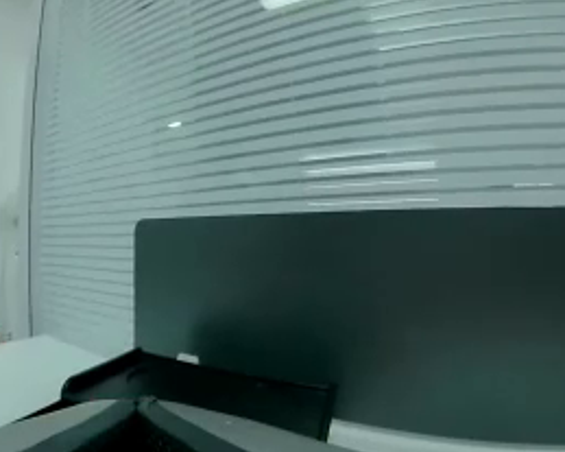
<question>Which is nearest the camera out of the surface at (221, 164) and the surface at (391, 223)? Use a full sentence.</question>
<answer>Comparing the surface at (221, 164) with the surface at (391, 223), the nearer to the camera is the surface at (391, 223).</answer>
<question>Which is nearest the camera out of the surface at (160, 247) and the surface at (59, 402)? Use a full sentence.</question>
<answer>Comparing the surface at (160, 247) with the surface at (59, 402), the nearer to the camera is the surface at (59, 402).</answer>
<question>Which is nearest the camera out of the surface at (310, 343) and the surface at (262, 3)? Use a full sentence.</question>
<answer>Comparing the surface at (310, 343) with the surface at (262, 3), the nearer to the camera is the surface at (310, 343).</answer>
